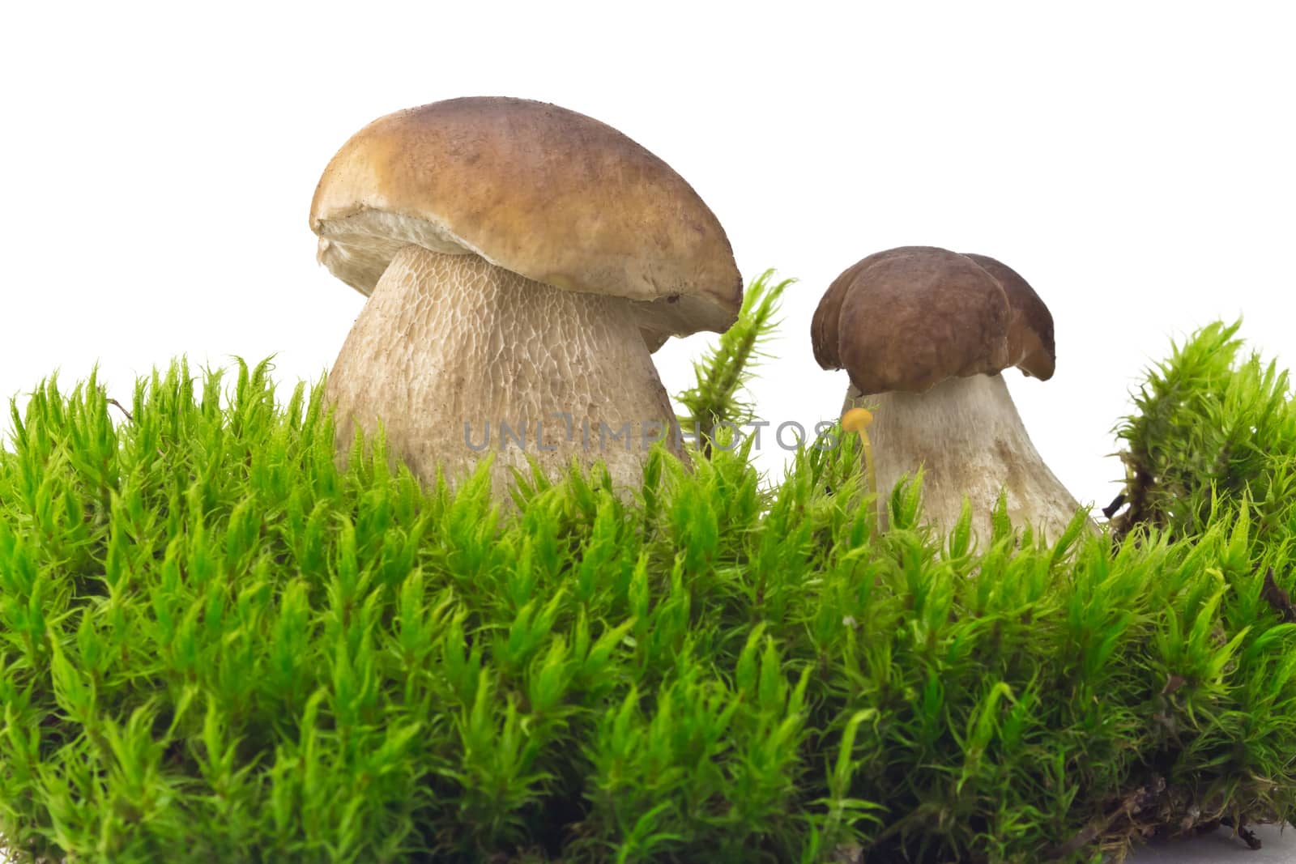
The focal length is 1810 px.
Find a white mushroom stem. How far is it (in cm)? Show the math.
Location: (496, 372)
Edge pixels: (343, 343), (671, 406)
Size in the image = √((671 − 343)² + (406 − 343)²) = 334 px
Actual size ≈ 5.6 cm
Depth = focal length × actual size ÷ size in the image = 1810 × 5.6 ÷ 334 = 30.3 cm
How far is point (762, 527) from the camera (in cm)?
26.7
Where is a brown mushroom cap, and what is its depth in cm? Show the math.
Location: (528, 210)
Edge pixels: (330, 163), (730, 257)
Size in the image = √((730 − 330)² + (257 − 163)²) = 411 px
Actual size ≈ 6.5 cm
Depth = focal length × actual size ÷ size in the image = 1810 × 6.5 ÷ 411 = 28.6 cm
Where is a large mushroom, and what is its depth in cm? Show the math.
Location: (512, 287)
Edge pixels: (310, 218), (726, 326)
Size in the image = √((726 − 310)² + (326 − 218)²) = 430 px
Actual size ≈ 7.1 cm
Depth = focal length × actual size ÷ size in the image = 1810 × 7.1 ÷ 430 = 29.9 cm
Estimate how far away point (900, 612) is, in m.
0.256
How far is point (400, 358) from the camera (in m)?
0.303
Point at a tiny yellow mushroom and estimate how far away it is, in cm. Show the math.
Location: (861, 427)
Edge pixels: (854, 408), (880, 512)
Size in the image = √((880 − 854)² + (512 − 408)²) = 107 px
Actual size ≈ 1.7 cm
Depth = focal length × actual size ÷ size in the image = 1810 × 1.7 ÷ 107 = 28.8 cm
